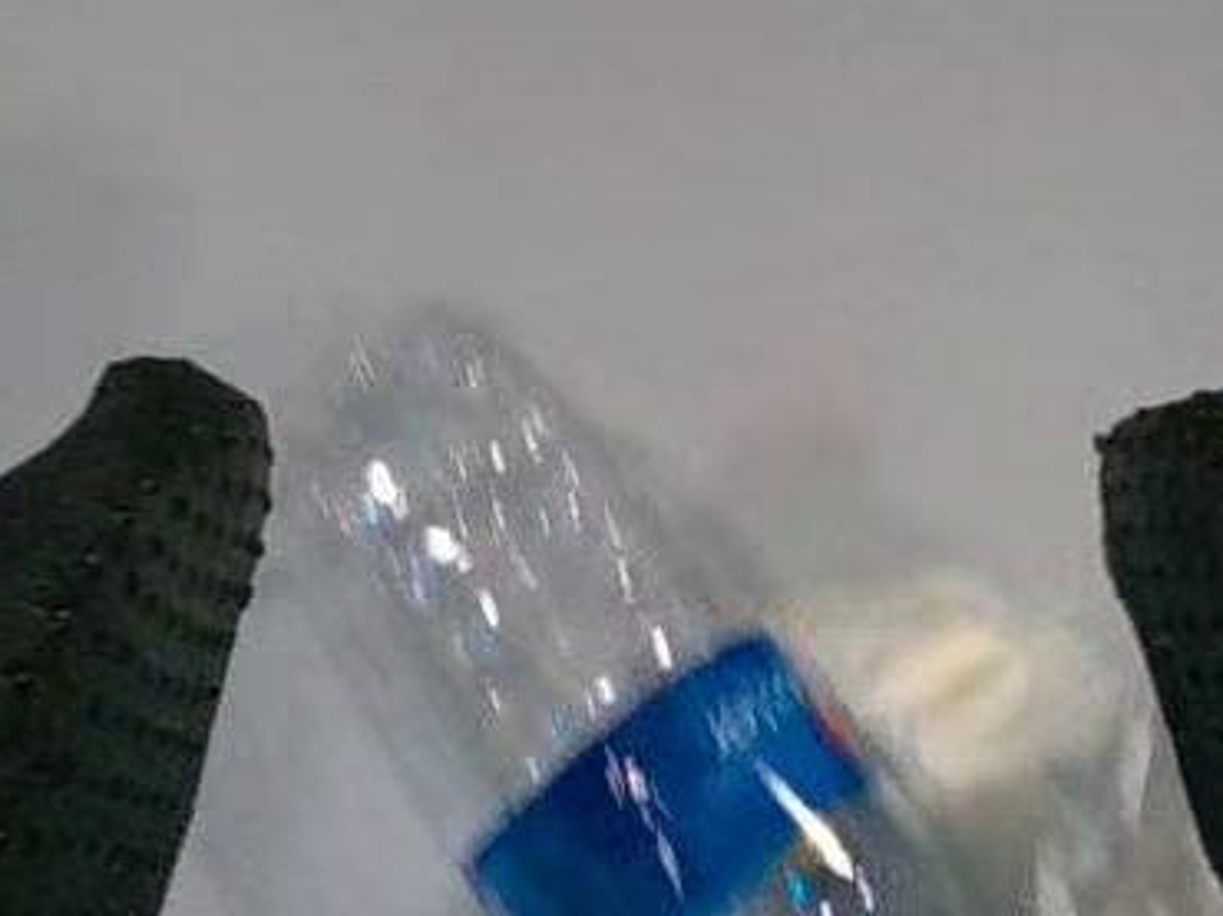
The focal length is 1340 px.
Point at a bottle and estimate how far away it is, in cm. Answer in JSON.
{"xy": [705, 877], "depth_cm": 14.6}
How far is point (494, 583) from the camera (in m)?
0.22
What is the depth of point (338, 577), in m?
0.22
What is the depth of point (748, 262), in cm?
28.4
